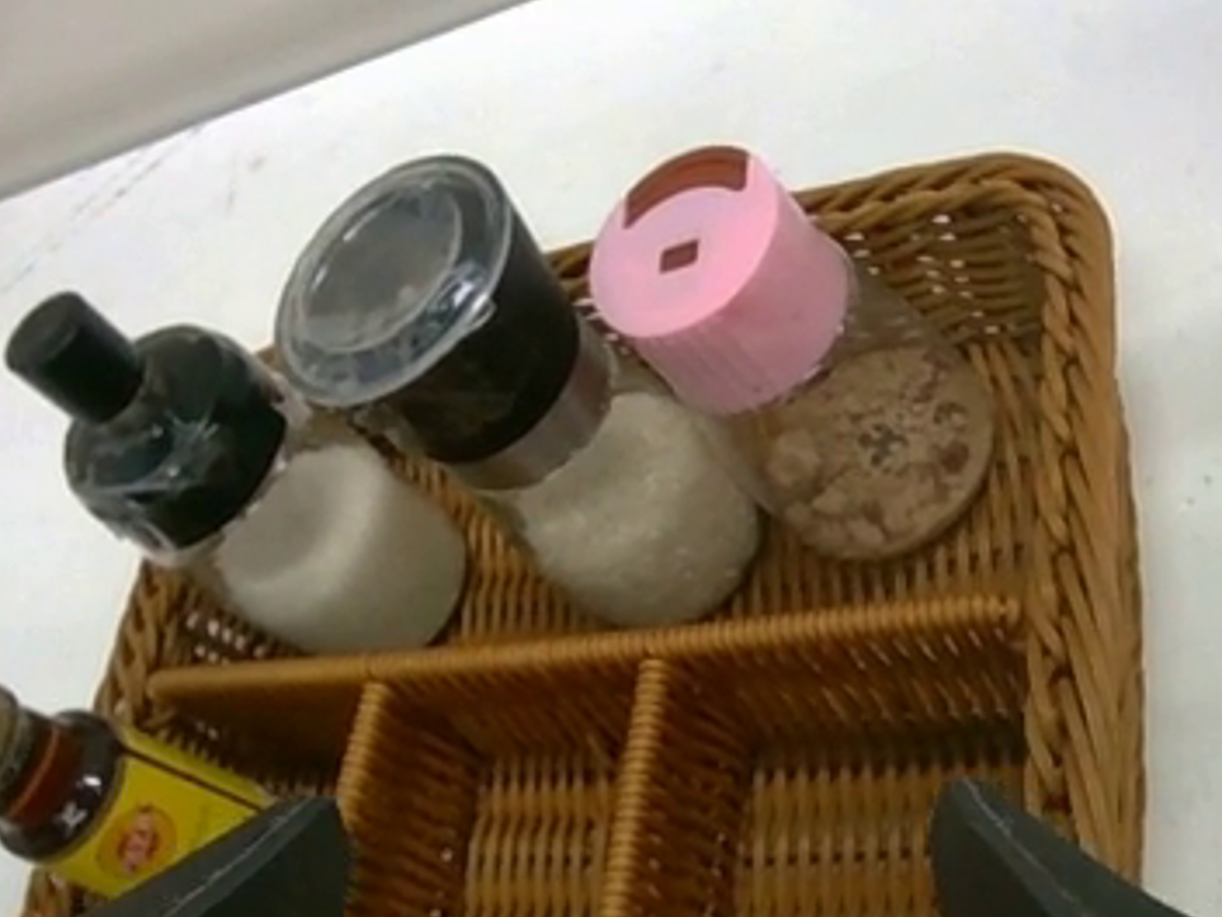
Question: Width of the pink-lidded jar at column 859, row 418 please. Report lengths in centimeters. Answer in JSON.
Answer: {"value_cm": 4.5}

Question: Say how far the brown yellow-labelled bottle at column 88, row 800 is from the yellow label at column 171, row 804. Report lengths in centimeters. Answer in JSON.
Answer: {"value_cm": 2.2}

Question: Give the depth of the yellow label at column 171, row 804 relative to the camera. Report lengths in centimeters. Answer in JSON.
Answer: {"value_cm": 32.2}

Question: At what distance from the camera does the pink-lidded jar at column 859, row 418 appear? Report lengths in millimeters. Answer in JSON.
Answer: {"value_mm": 312}

